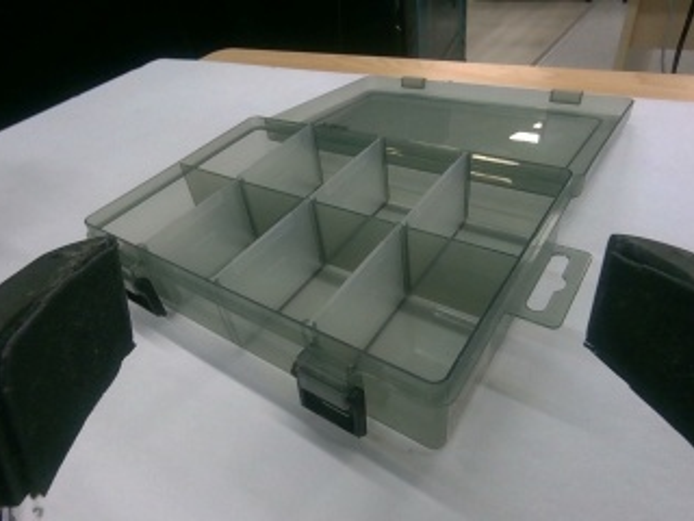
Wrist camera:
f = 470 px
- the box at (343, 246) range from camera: 22 cm
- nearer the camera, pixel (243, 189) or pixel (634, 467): pixel (634, 467)
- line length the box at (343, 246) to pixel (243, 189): 6 cm
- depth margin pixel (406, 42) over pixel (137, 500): 134 cm
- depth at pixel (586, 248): 23 cm
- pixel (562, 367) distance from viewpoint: 18 cm
